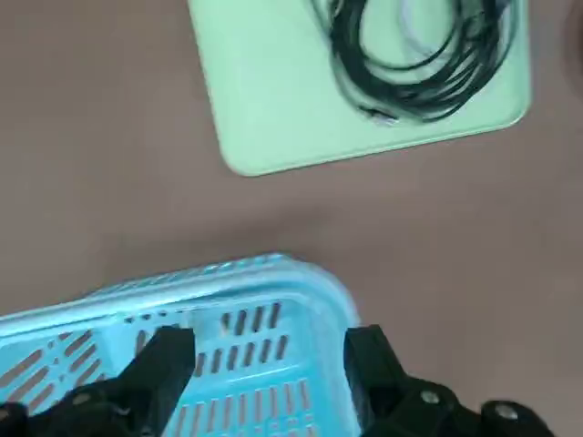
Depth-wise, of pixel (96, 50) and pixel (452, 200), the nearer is pixel (96, 50).
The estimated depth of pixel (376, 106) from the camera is 421 millimeters.
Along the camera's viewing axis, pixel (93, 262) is 425 millimeters out.
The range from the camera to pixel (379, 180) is 438 millimeters.
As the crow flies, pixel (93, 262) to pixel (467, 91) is 493 millimeters.
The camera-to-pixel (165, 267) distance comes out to 434 millimeters.
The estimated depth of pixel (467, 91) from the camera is 413 millimeters.
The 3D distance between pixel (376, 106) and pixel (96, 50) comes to 324 millimeters.
